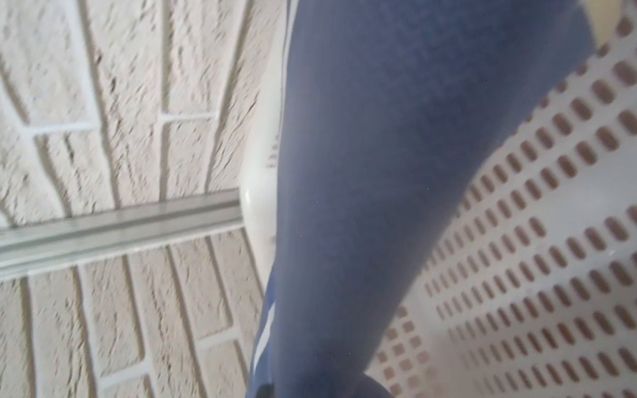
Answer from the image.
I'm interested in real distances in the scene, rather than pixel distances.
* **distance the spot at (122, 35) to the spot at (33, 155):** 0.130 m
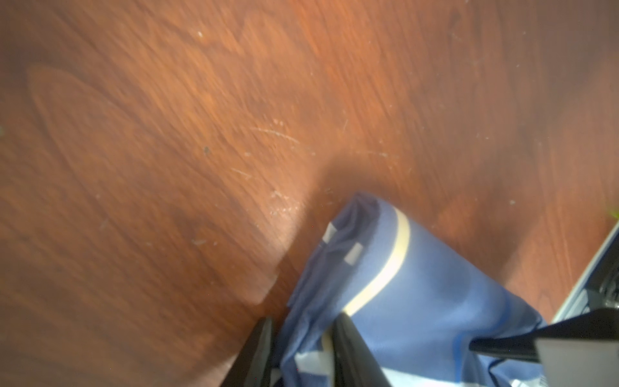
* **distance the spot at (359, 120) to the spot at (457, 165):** 0.074 m
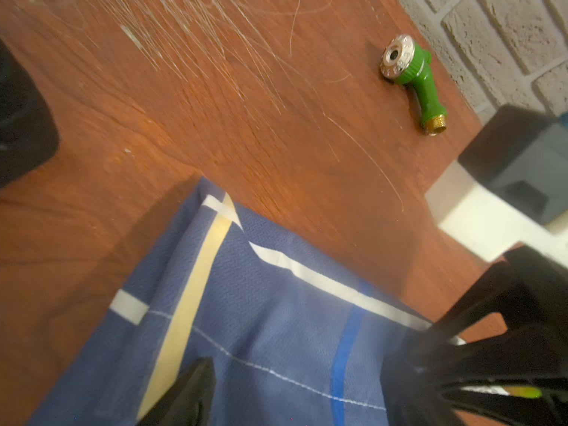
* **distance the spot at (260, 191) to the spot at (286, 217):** 0.025 m
